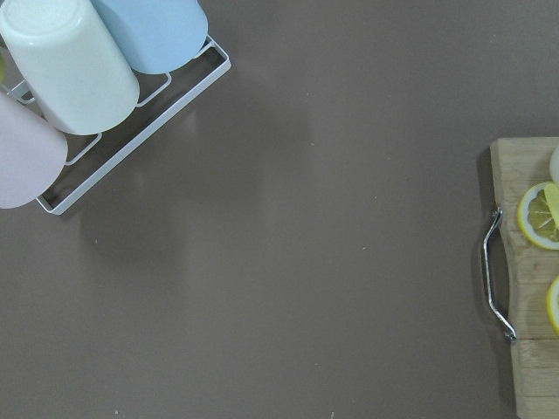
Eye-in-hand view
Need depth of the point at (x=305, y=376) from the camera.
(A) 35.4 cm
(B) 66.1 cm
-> A
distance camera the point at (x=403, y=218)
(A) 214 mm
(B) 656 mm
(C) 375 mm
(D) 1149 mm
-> C
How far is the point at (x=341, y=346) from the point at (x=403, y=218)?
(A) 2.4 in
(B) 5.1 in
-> B
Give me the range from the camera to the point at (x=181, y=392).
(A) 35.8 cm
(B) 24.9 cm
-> A
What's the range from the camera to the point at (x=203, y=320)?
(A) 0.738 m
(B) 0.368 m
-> B
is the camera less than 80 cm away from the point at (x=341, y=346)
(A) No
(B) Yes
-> B
